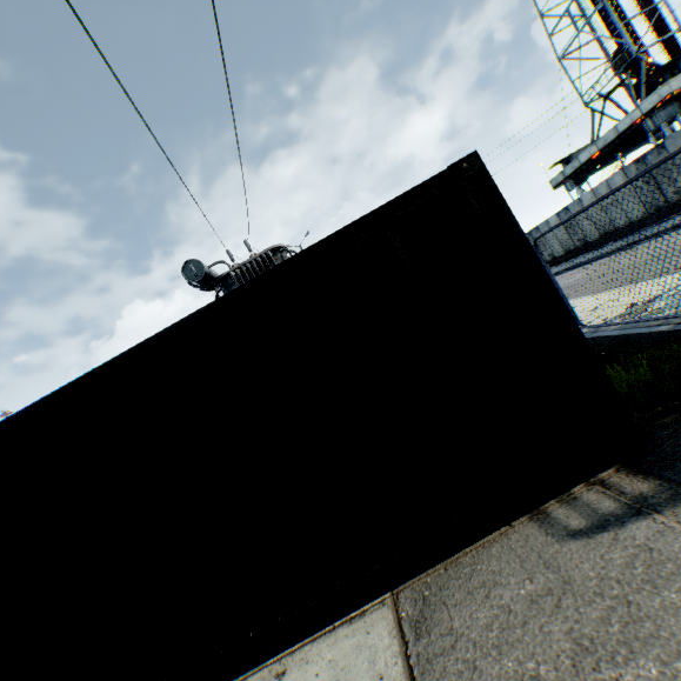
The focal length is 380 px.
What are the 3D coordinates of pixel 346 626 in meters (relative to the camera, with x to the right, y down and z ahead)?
(0.04, 2.42, 3.09)

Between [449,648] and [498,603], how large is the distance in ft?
1.45

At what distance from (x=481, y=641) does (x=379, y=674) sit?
742mm

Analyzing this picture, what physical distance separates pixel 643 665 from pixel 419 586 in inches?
64.3

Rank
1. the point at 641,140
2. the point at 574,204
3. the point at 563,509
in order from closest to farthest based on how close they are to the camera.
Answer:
the point at 563,509, the point at 574,204, the point at 641,140

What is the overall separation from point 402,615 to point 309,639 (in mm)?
925

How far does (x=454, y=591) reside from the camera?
9.33ft

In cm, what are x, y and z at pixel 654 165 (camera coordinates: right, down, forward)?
(378, -210, 469)

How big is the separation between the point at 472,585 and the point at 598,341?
19.8ft

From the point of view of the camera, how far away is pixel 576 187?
35.5m

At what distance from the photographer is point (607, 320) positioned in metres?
7.73

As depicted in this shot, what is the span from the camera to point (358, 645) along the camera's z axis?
111 inches

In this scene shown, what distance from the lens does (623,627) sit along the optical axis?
1.97 m

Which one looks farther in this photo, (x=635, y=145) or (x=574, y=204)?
(x=635, y=145)

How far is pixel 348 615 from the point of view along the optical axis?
3204 millimetres

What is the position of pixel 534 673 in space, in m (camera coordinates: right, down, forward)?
(1.04, 1.80, 1.98)

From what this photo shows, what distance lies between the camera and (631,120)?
91.5 feet

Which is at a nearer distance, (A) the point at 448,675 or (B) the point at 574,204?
(A) the point at 448,675

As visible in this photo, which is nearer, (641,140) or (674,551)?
(674,551)

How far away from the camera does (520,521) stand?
10.6 ft

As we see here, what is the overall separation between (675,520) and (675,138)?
72.7 feet

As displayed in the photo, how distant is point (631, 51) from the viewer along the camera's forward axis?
2905 cm

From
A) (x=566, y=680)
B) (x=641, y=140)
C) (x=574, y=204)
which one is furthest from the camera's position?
(x=641, y=140)
